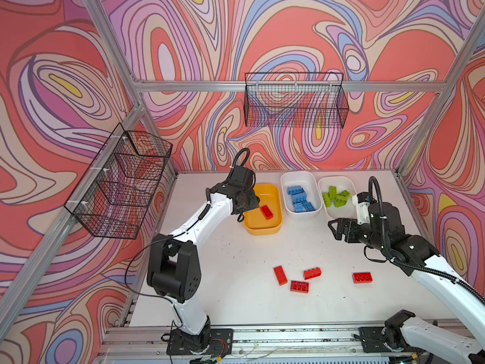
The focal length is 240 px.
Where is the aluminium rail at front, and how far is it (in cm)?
(259, 352), 73.7 cm
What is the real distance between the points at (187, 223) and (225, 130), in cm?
68.7
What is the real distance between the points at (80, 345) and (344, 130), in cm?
122.1
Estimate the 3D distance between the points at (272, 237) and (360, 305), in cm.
40.3
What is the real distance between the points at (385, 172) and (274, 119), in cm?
65.9
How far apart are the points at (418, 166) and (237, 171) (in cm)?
91.0
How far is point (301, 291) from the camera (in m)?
0.841
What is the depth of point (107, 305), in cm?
77.5
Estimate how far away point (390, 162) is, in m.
1.273
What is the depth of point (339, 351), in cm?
73.7
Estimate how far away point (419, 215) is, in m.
1.130
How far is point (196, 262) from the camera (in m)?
0.491
